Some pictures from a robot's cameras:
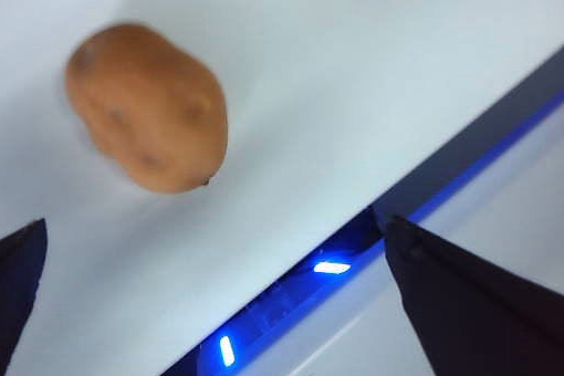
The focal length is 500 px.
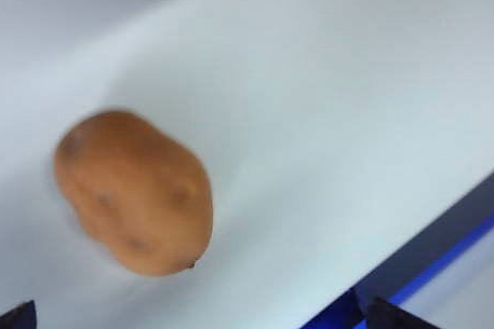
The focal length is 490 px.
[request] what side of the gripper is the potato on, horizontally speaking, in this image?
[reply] Left
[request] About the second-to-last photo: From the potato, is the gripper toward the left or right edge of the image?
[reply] Right
